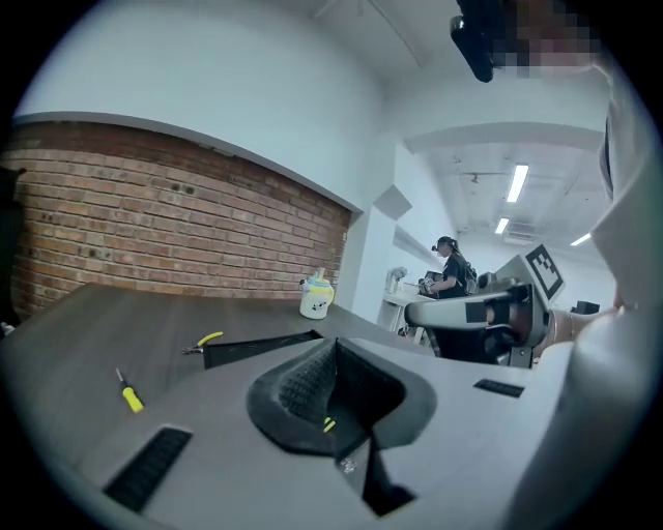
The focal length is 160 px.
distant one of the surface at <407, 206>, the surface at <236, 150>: surface at <407, 206>
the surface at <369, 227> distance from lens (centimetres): 110.7
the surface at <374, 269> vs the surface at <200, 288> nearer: surface at <200, 288>
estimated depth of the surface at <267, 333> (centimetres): 42.5
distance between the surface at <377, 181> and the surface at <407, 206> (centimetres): 36.2
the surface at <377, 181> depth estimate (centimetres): 107.2
